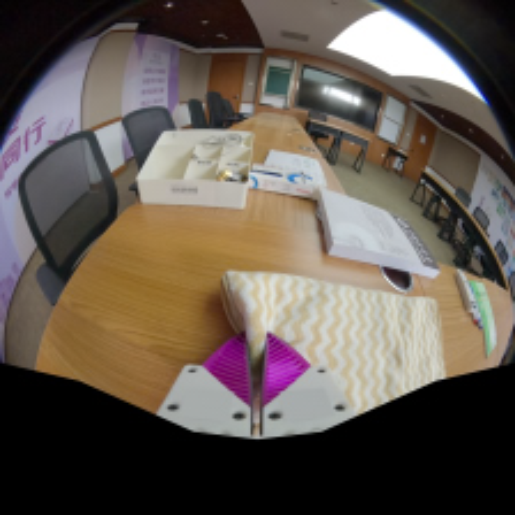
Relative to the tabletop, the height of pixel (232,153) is 3 inches.
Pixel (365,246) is 1 inch above the tabletop.
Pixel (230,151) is 3 inches above the tabletop.
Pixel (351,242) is 1 inch above the tabletop.
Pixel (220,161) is 3 inches above the tabletop.
